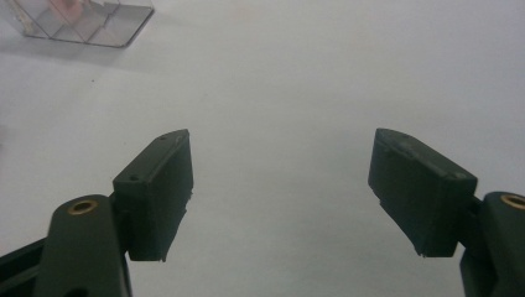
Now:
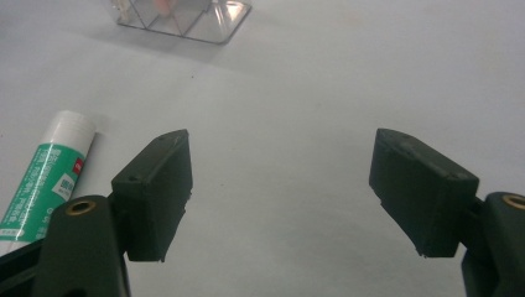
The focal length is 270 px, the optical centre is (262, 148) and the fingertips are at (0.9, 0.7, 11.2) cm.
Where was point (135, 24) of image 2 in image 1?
[41, 34]
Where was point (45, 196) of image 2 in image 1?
out of view
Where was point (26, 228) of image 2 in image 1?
out of view
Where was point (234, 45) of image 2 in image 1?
[135, 47]
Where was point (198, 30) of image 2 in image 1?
[101, 35]
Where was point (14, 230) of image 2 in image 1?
out of view
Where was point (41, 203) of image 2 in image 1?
out of view
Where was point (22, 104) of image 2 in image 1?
out of view
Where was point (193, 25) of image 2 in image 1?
[97, 31]
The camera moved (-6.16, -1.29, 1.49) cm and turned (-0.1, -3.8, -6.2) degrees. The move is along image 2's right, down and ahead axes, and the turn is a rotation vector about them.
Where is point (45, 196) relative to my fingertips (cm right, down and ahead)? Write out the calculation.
In image 1: out of view, so can't triangulate
Estimated depth ≈ 14.9 cm
Right of the camera = (x - centre x) · depth / focal length = (45 - 262) · 14.9 / 270 = -12.0 cm
Down from the camera = (y - centre y) · depth / focal length = (196 - 148) · 14.9 / 270 = 2.6 cm
Offset = (right, down, depth) - fingertips = (-12.0, 2.6, 14.9) - (0.9, 0.7, 11.2) = (-12.9, 1.9, 3.7) cm
Between the fingers? no
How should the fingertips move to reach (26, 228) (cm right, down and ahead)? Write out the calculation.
In image 1: out of view, so can't triangulate
Estimated depth ≈ 13.9 cm
Right of the camera = (x - centre x) · depth / focal length = (26 - 262) · 13.9 / 270 = -12.1 cm
Down from the camera = (y - centre y) · depth / focal length = (228 - 148) · 13.9 / 270 = 4.1 cm
Offset = (right, down, depth) - fingertips = (-12.1, 4.1, 13.9) - (0.9, 0.7, 11.2) = (-13.0, 3.4, 2.7) cm
Between the fingers? no
